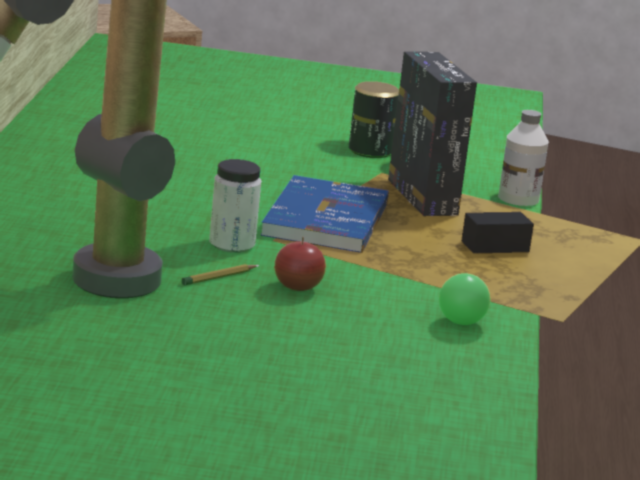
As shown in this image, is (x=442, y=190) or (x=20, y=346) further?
(x=442, y=190)

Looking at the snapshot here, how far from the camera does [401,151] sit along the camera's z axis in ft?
9.18

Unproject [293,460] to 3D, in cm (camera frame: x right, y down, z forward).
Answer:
(-2.9, 24.0, 197.2)

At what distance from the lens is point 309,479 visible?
193.6cm

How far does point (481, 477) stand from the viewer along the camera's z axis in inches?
77.93

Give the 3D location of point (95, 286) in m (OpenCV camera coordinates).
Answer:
(-0.287, 0.059, 2.321)

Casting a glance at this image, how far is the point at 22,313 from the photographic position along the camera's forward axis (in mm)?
2254

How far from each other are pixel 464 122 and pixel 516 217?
16.8 centimetres

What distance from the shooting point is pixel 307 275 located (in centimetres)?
237.6

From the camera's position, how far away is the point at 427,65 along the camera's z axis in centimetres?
271.9

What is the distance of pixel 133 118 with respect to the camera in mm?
2261

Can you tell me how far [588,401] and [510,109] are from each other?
3.562ft

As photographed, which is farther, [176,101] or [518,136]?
[176,101]

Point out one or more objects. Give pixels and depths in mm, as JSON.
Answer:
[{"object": "pencil", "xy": [217, 274], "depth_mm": 2415}, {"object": "box", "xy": [497, 232], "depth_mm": 2597}]

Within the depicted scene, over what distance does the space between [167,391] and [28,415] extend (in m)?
0.17

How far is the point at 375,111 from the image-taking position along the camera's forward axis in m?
2.92

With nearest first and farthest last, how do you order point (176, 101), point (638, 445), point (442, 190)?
point (442, 190) < point (176, 101) < point (638, 445)

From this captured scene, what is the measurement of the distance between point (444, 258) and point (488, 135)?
60.8 centimetres
